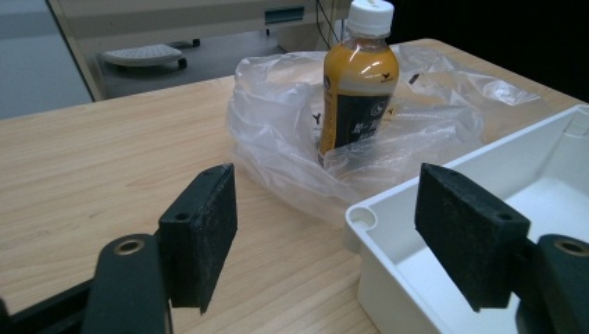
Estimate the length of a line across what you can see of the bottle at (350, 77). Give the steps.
Real span ≈ 5.4 cm
Endpoints: (324, 76), (398, 81)
Apparent span = √((398 − 324)² + (81 − 76)²) = 74 px
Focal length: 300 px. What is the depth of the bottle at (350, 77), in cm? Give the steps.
Depth = focal length × real span / apparent span = 300 × 5.4 / 74 = 21.9 cm
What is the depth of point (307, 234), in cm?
26.0
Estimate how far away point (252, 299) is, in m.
0.216
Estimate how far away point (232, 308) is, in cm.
21.1
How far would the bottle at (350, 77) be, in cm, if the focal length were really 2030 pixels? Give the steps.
Depth = focal length × real span / apparent span = 2030 × 5.4 / 74 = 148.1 cm
